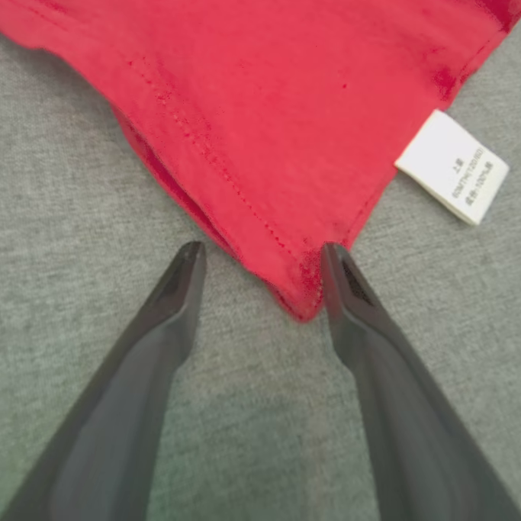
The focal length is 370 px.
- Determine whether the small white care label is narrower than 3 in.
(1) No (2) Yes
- 2
